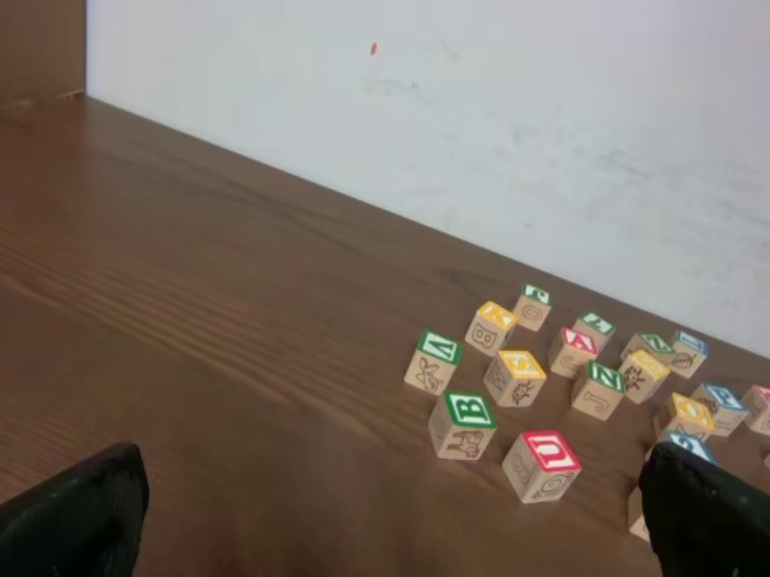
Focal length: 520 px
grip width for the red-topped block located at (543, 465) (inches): 1.7
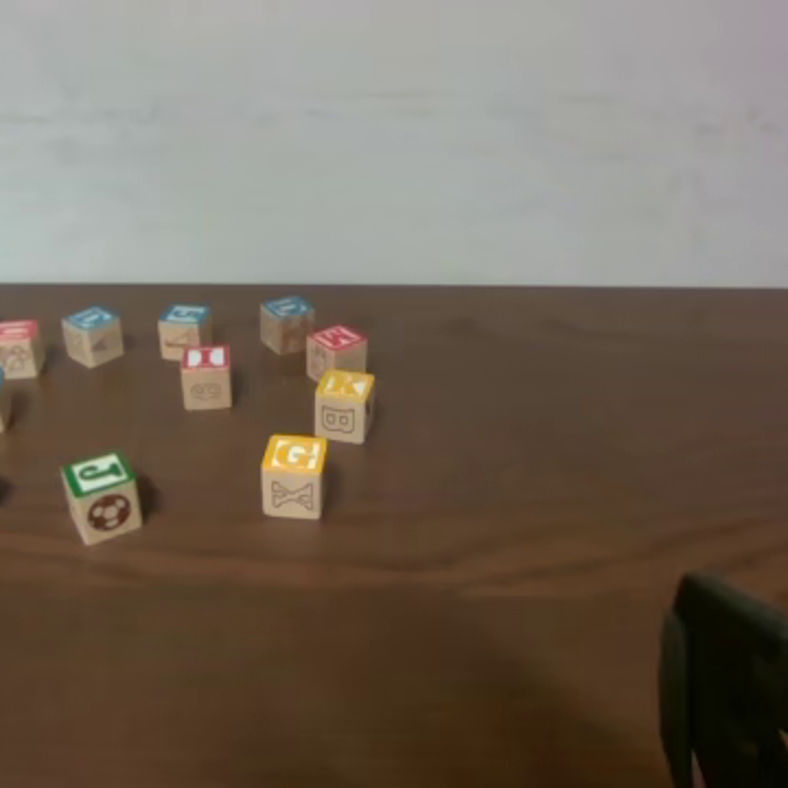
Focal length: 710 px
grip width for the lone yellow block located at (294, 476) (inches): 1.2
